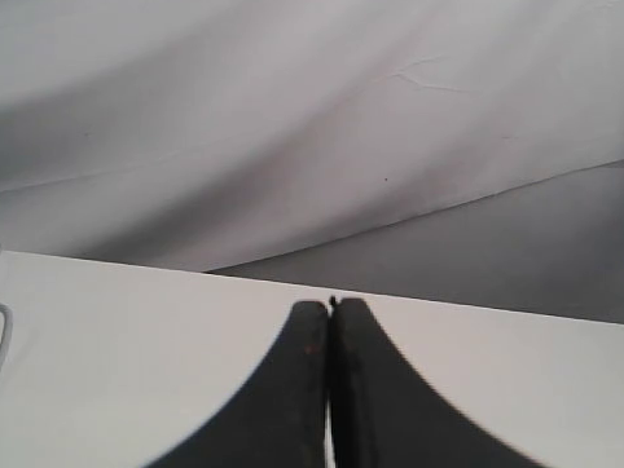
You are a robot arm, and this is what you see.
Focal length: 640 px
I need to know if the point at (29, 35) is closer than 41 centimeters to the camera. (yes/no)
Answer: No
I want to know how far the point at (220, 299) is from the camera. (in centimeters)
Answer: 65.3 centimeters
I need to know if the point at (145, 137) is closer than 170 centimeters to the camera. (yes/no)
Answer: Yes
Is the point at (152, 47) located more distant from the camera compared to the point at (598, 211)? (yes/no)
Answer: No
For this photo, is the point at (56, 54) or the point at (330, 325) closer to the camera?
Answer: The point at (330, 325)
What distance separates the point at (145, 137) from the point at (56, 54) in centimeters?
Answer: 14.5 centimeters
